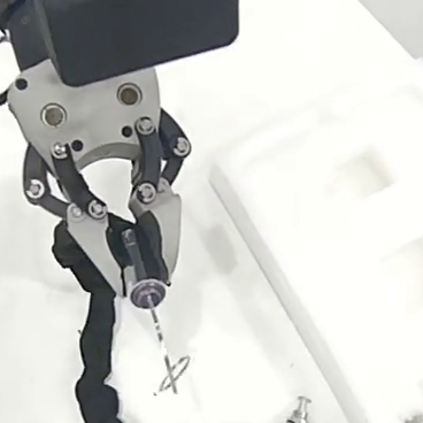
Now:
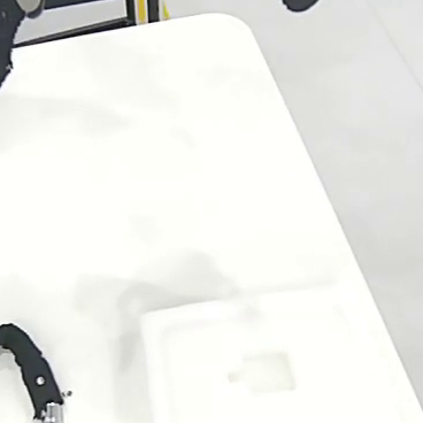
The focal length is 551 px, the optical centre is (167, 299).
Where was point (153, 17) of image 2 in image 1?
out of view
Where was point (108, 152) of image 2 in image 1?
hidden
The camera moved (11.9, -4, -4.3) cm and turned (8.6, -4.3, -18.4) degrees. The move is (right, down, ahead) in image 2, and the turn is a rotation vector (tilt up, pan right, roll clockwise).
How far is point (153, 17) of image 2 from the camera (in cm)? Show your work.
In image 1: out of view, so can't triangulate
Depth by eye ≈ 109.7 cm
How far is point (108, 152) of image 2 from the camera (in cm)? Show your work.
In image 1: hidden, so can't triangulate
Depth by eye ≈ 62.3 cm
